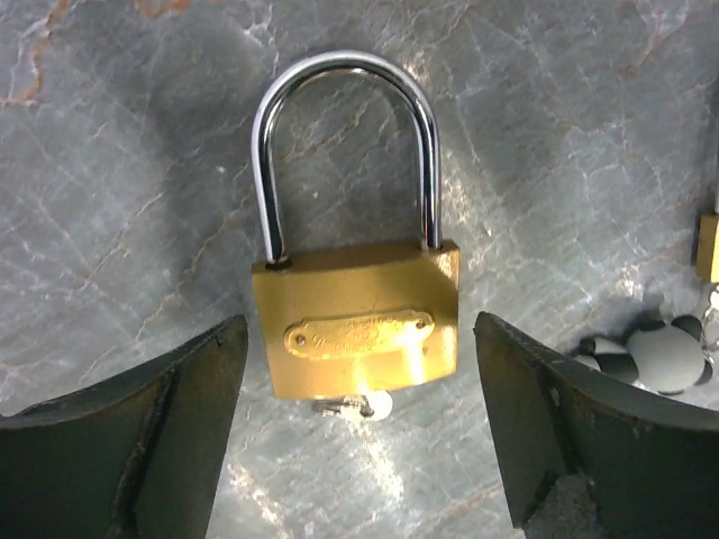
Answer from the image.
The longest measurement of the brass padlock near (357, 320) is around 4 inches.
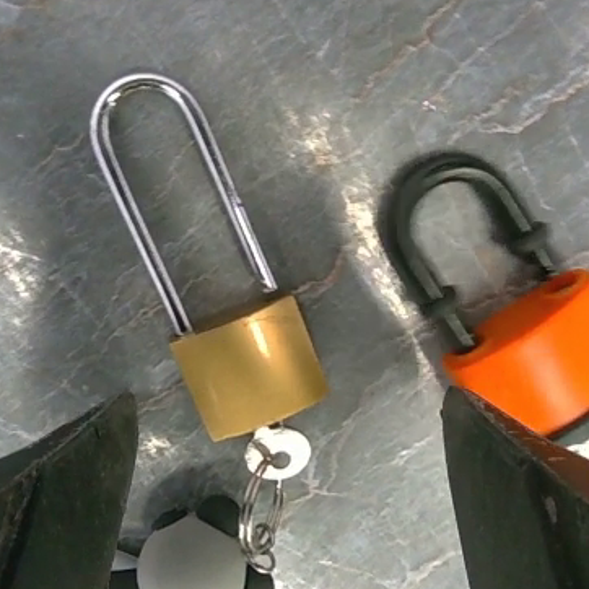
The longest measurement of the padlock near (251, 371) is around 3 inches.
